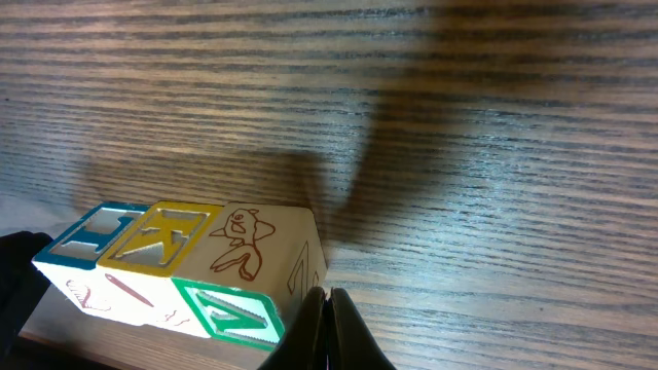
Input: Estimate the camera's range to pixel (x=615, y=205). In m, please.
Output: About 0.071 m.
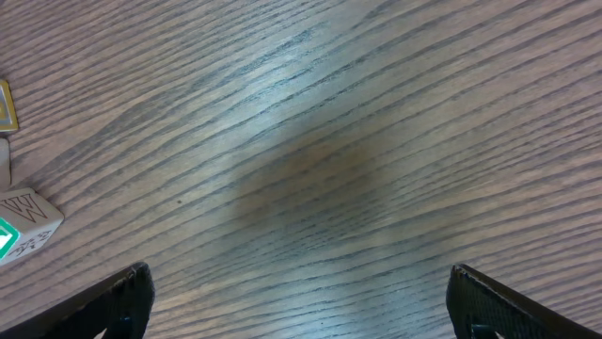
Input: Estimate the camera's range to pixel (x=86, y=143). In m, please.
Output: About 0.188 m.
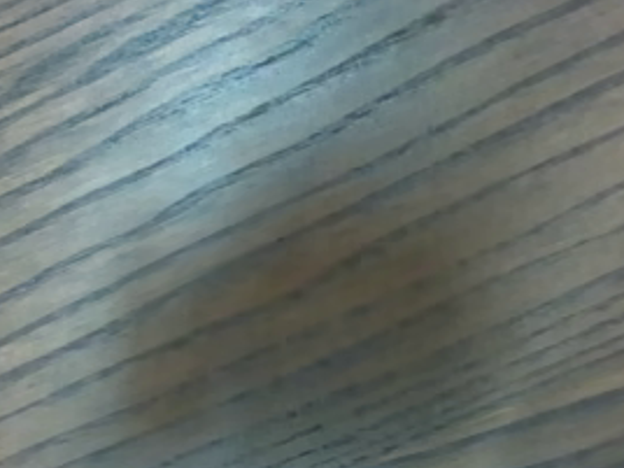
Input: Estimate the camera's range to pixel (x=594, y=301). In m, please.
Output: About 0.183 m.
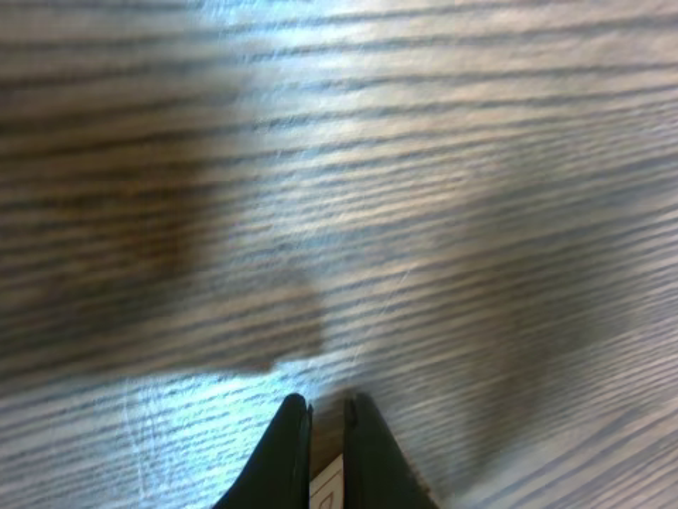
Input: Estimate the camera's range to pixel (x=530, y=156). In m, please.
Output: About 0.111 m.
